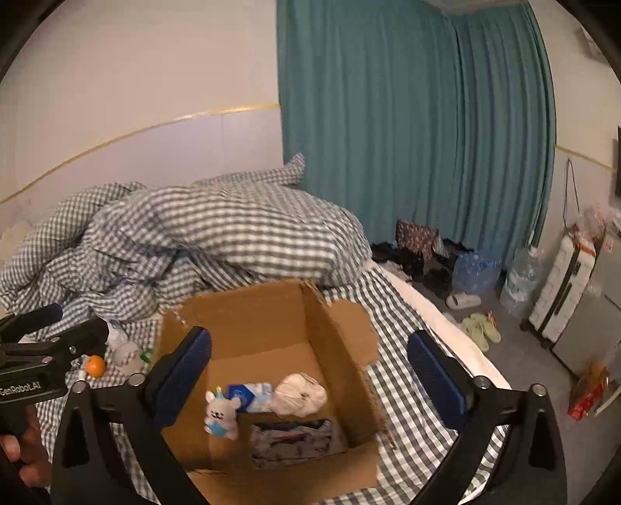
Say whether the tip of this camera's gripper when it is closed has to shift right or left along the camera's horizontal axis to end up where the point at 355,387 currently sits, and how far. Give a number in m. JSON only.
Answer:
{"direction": "right", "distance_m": 0.048}

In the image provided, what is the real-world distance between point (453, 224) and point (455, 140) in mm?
831

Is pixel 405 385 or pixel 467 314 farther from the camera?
pixel 467 314

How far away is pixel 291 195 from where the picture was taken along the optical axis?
0.534 meters

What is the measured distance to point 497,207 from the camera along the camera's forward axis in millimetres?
1533

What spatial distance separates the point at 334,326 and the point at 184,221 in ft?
1.068

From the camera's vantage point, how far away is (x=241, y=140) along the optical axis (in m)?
1.190

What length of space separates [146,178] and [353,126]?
4.395 ft

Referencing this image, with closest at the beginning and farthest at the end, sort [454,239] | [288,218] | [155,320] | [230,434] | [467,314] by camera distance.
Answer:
[230,434] < [288,218] < [155,320] < [467,314] < [454,239]

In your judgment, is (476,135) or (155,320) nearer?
(155,320)

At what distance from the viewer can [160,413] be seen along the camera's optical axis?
0.057m

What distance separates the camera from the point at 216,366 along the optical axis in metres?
0.406

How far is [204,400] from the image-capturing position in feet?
1.083

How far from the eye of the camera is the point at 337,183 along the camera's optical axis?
156.0 cm

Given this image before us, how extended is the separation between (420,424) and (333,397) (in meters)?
0.147

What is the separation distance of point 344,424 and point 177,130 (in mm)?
1450

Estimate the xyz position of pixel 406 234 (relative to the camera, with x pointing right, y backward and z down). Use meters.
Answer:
(0.789, -1.872, -0.217)

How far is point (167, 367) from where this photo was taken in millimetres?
72

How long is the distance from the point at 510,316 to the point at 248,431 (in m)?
1.696

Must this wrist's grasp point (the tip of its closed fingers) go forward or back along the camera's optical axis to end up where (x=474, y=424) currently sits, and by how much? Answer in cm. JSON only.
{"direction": "back", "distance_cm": 8.3}

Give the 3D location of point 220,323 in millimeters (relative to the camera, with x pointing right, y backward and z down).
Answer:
(-158, -389, 110)

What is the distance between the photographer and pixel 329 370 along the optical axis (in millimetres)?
339

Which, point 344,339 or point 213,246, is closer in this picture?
point 344,339

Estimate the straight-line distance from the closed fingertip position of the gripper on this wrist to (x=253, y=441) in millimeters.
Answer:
233

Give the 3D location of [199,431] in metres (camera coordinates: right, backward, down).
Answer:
(-0.167, -0.263, 0.256)

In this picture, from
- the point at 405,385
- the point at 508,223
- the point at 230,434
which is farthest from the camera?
the point at 508,223

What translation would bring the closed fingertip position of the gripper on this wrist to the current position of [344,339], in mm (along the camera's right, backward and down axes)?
(38, -137, 55)
